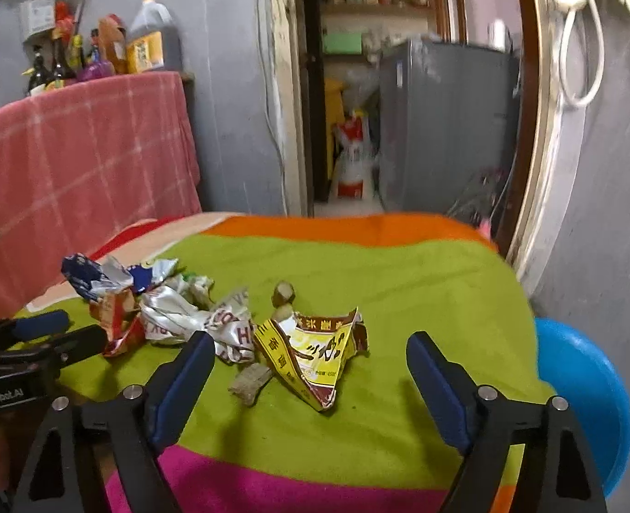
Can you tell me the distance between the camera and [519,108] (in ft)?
2.510

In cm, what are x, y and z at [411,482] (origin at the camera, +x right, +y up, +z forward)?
(4.3, -9.8, 8.8)

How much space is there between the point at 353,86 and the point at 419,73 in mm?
706

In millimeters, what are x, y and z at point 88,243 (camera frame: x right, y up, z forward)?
(-332, 20, 316)

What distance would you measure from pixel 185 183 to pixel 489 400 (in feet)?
2.097

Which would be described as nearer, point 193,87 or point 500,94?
point 193,87

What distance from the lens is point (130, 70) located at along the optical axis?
1.489ft

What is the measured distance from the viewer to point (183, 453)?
11.2 centimetres

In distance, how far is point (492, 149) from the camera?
2.907 ft

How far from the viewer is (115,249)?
283mm

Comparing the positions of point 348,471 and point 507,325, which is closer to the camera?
point 348,471

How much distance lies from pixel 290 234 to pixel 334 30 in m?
1.826

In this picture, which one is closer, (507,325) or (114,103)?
(507,325)

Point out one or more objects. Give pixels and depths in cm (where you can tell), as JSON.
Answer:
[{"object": "pink checked cloth", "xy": [68, 163]}, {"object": "small brown scrap", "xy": [251, 381], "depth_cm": 15.4}, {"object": "torn yellow-and-brown snack bag", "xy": [315, 356], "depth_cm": 14.8}, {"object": "round blue plastic tub", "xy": [586, 406]}]

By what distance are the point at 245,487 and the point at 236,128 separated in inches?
27.19

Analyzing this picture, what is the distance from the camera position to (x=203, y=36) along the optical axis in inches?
18.99

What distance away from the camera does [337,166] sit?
5.088ft

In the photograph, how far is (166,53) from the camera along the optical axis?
456mm
